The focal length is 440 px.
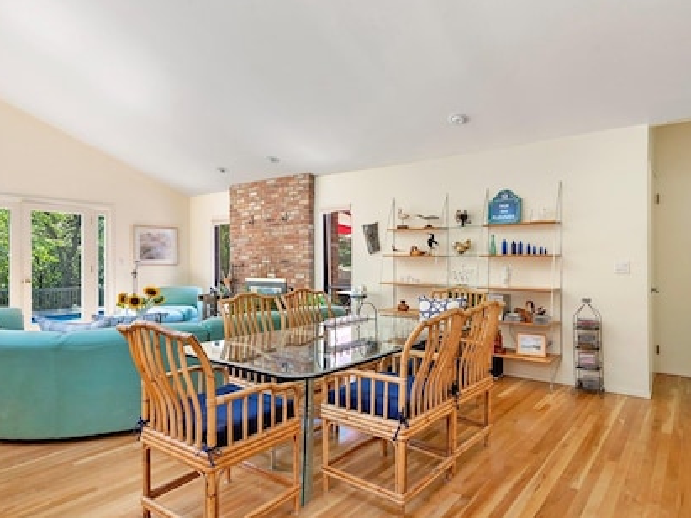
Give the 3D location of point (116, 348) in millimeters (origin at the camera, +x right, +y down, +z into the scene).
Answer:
(-1527, 604, 3024)

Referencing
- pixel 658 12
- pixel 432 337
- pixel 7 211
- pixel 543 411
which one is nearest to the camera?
pixel 432 337

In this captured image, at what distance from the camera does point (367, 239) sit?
5.74m

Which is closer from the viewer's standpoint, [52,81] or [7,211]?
[52,81]

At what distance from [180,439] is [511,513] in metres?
1.58

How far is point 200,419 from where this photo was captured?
1790mm

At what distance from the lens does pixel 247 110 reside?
4908mm

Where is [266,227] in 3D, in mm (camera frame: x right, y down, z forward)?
(-1201, -477, 6874)

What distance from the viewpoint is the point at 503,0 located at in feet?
9.28

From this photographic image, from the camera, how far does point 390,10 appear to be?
10.3 ft

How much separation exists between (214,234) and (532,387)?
5.95 metres

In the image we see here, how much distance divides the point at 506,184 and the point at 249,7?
2935 millimetres

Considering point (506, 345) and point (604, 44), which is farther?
point (506, 345)

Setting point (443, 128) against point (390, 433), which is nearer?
point (390, 433)

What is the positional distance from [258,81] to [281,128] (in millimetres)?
862

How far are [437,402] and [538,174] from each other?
119 inches

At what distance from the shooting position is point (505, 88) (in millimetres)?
3685

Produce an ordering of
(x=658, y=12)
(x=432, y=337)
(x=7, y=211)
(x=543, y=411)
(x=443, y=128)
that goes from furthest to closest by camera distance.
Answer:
(x=7, y=211)
(x=443, y=128)
(x=543, y=411)
(x=658, y=12)
(x=432, y=337)

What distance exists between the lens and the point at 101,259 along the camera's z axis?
7.35 meters

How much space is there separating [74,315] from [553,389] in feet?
22.3

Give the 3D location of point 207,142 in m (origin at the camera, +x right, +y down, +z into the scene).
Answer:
(-1.81, -1.54, 5.94)

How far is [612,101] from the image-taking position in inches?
141

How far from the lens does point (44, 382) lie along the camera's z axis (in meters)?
2.93
